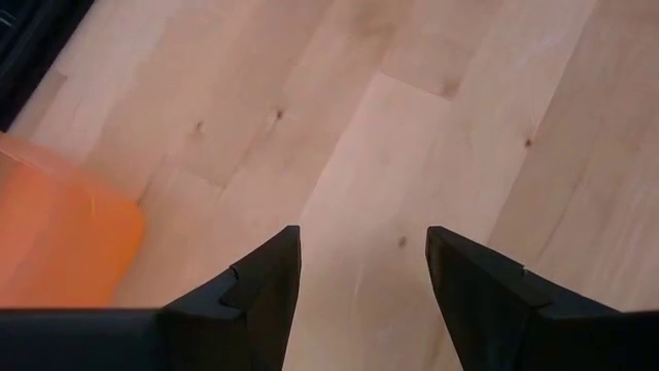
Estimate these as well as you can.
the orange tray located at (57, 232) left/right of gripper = left
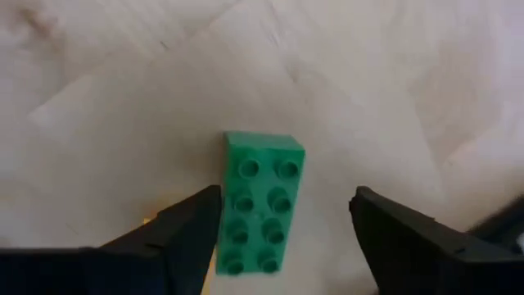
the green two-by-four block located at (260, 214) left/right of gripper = left
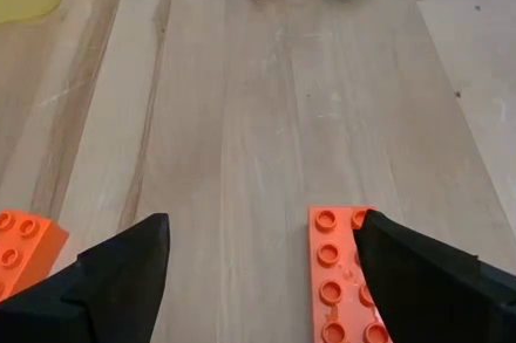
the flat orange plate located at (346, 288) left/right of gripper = right
